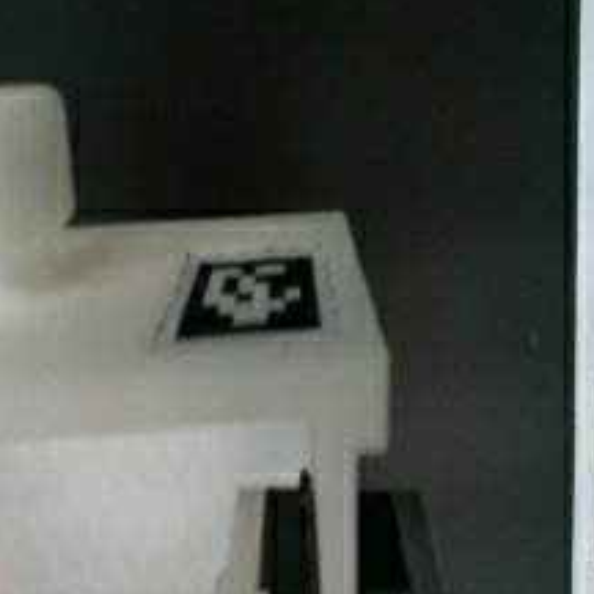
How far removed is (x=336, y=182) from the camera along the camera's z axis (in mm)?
151

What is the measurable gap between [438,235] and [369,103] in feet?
0.12

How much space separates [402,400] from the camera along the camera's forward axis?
0.17 m

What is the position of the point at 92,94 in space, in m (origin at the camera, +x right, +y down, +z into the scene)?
(-0.068, -0.038, 0.147)

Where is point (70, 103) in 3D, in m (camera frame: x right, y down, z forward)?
(-0.076, -0.037, 0.147)

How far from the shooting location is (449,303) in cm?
15.7

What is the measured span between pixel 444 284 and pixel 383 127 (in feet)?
0.13

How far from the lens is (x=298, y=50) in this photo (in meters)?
0.14

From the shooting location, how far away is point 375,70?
0.14 m

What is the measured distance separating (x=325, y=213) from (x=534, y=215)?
0.07 meters

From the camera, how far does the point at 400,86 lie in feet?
0.47

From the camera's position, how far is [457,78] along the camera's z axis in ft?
0.47

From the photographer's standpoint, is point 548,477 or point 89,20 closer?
point 89,20

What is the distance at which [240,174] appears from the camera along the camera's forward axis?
15.1 cm

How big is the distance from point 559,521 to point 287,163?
137 millimetres

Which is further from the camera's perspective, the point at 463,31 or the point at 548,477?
the point at 548,477

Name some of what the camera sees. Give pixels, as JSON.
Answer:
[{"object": "box", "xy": [158, 347]}]
